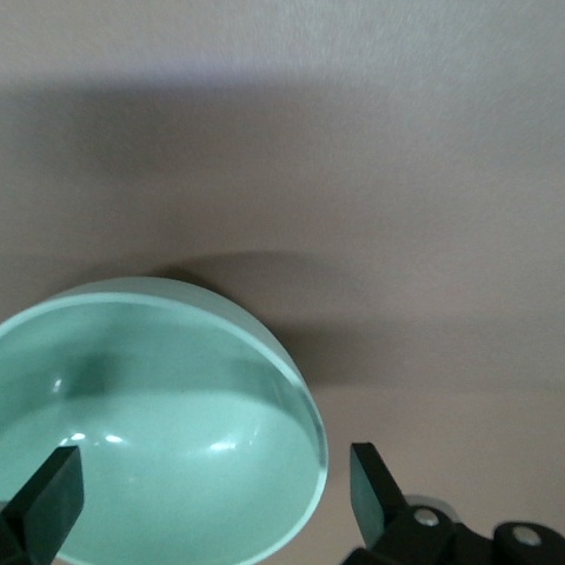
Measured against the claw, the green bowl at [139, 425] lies left.
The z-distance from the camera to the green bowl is 8.5 inches.
